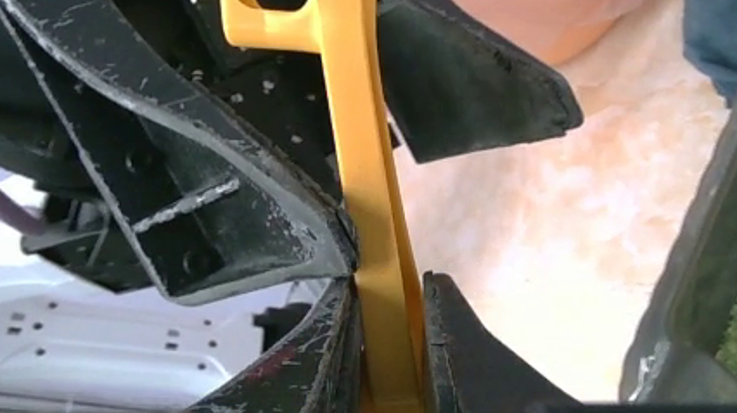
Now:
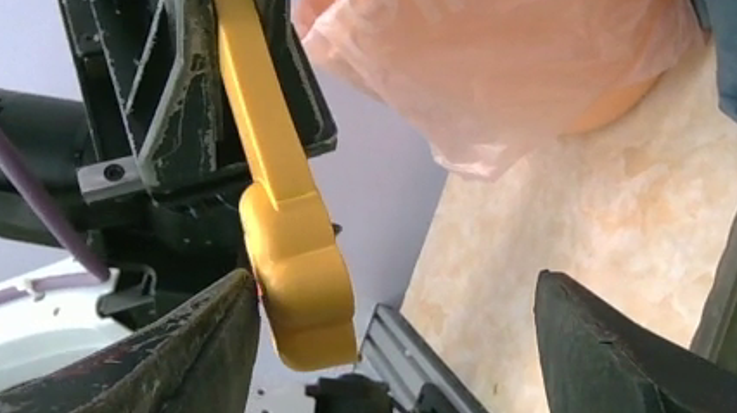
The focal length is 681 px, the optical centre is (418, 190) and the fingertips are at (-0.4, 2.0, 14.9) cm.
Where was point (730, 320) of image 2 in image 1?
[695, 266]
